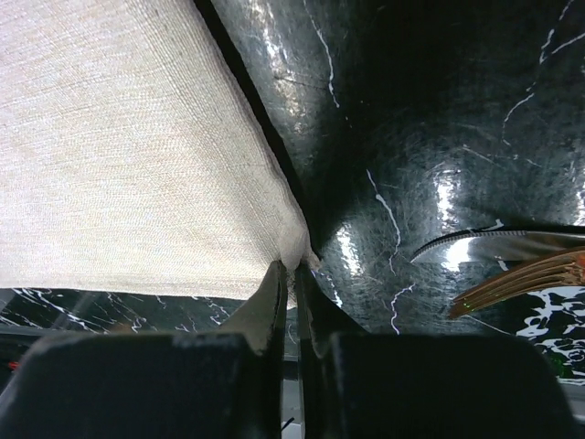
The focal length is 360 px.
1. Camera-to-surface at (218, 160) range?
11.5 centimetres
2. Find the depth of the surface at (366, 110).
9.3 centimetres
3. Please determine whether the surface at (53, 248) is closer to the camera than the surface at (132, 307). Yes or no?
yes
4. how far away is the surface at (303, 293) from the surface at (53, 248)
16.2 centimetres
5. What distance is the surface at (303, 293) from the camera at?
10.6 centimetres
